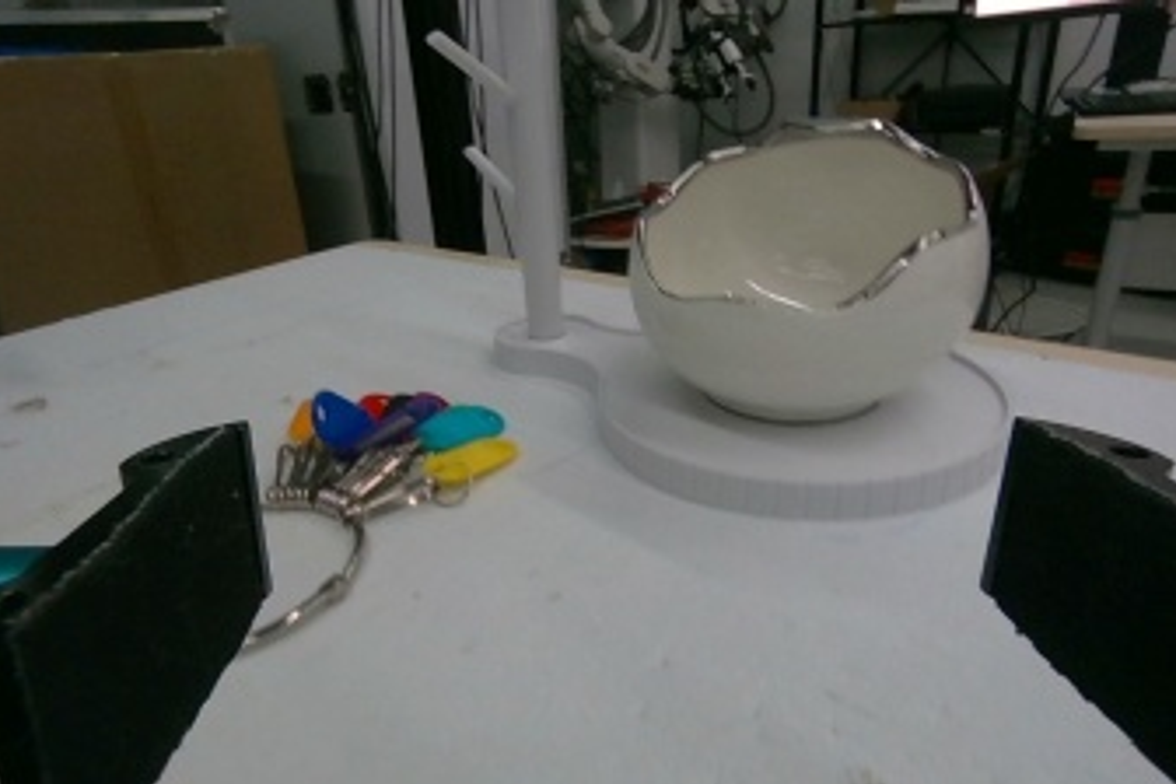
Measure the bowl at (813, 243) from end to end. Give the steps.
Physical size ≈ 12.1 cm
Endpoints: (646, 332), (980, 216)
Size in the image = sqrt((980 - 646)^2 + (332 - 216)^2) = 354 px
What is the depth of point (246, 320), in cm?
54.4
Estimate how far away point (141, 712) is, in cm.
6.7
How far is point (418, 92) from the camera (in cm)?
144.7
